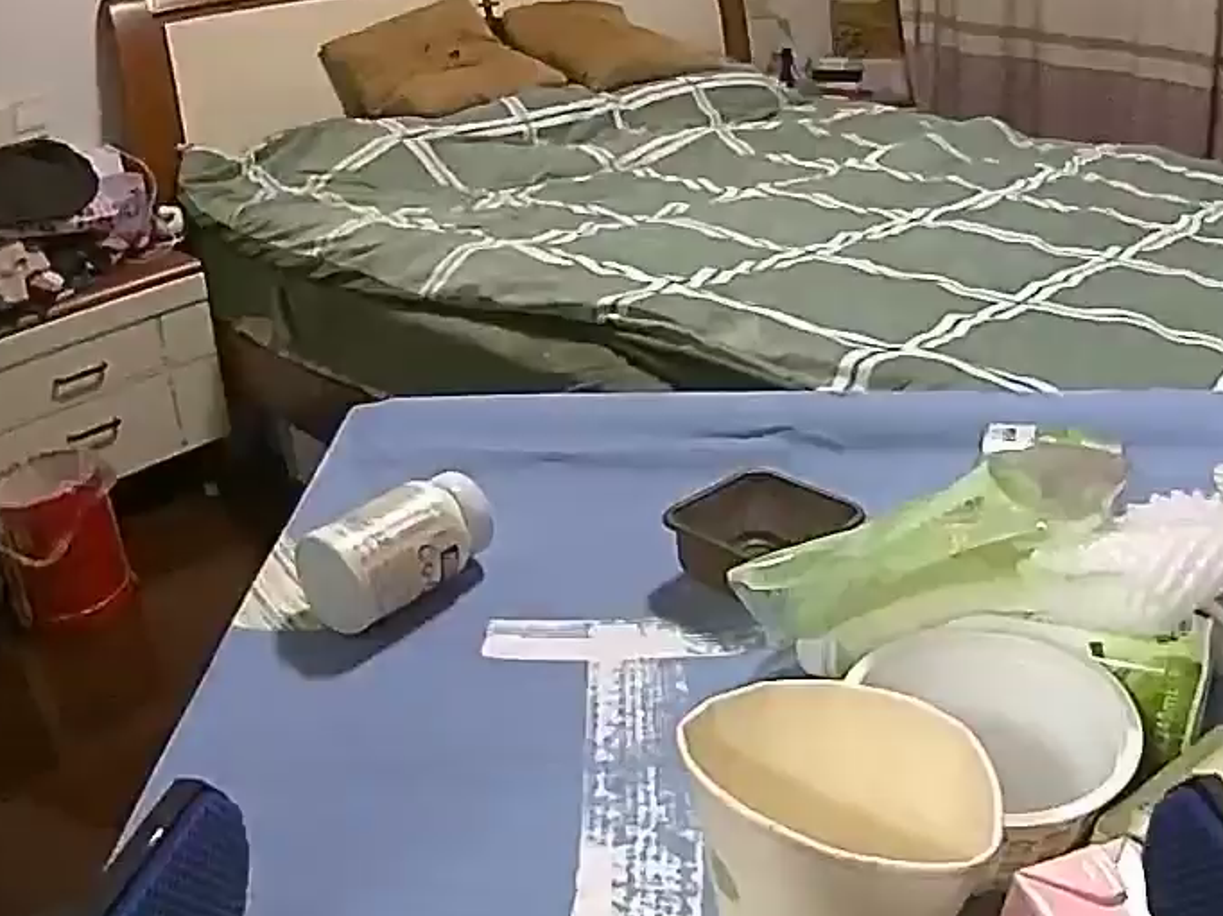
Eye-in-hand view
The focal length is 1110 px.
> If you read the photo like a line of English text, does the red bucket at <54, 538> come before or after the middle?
Before.
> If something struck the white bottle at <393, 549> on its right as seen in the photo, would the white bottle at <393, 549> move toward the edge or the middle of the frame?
The edge.
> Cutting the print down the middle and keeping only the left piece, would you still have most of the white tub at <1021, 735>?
No.
